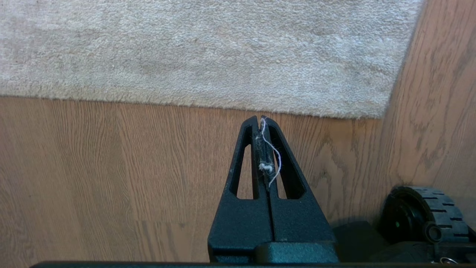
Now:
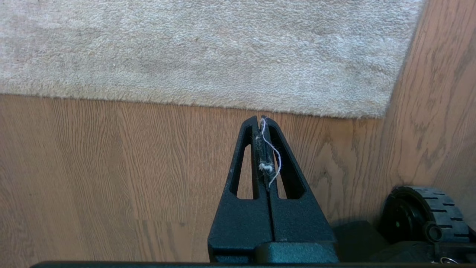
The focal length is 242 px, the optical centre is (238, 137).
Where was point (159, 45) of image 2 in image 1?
[158, 46]
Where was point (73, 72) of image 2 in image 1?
[72, 73]
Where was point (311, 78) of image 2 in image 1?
[311, 78]
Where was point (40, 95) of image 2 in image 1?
[39, 96]
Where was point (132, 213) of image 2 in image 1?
[131, 214]
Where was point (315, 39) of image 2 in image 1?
[314, 39]
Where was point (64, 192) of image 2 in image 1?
[64, 193]
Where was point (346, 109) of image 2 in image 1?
[345, 110]
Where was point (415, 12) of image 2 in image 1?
[414, 12]
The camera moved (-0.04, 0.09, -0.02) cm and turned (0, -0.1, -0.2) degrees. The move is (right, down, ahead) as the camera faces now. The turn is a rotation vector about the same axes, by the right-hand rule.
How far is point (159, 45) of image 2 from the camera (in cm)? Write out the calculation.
Same point in image 1: (158, 46)
Lens distortion: small
Without the rotation = (158, 46) rotated by (0, 0.1, 0.2) degrees = (159, 46)
Disparity in y = 46 - 45 = 1 px, too small to triangulate
Depth by eye ≈ 38.8 cm
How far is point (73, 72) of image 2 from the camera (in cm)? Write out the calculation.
Same point in image 1: (72, 73)
Lens distortion: small
Without the rotation = (72, 73) rotated by (0, 0.1, 0.2) degrees = (73, 72)
Disparity in x = 73 - 73 = 0 px, too small to triangulate
Depth by eye ≈ 41.1 cm
